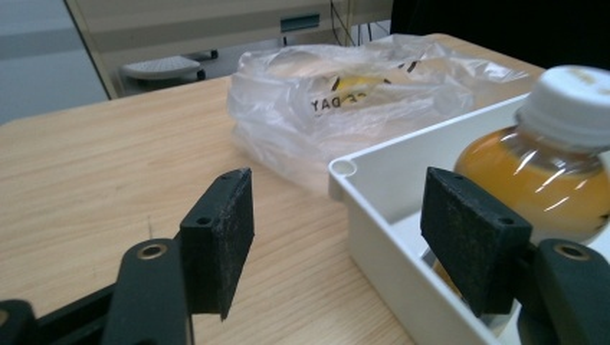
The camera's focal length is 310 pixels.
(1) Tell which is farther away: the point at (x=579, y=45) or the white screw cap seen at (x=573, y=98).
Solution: The point at (x=579, y=45).
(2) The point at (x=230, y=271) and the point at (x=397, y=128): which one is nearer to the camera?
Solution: That would be the point at (x=230, y=271).
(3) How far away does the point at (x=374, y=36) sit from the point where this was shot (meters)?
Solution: Roughly 1.882 m from the viewpoint.
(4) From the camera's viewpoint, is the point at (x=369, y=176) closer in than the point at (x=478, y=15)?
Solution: yes
